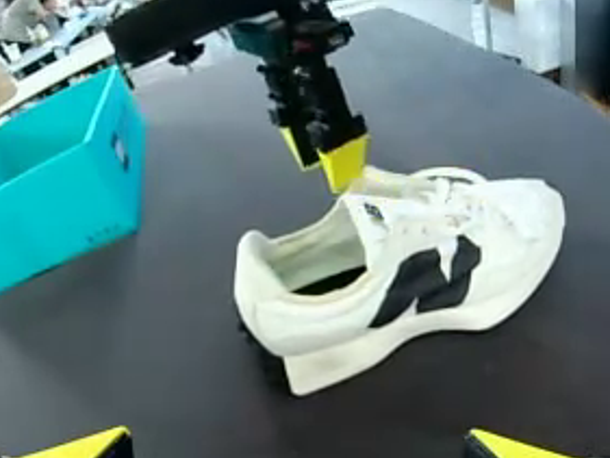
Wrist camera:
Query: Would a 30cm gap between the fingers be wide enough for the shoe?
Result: yep
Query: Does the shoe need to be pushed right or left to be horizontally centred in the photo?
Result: left
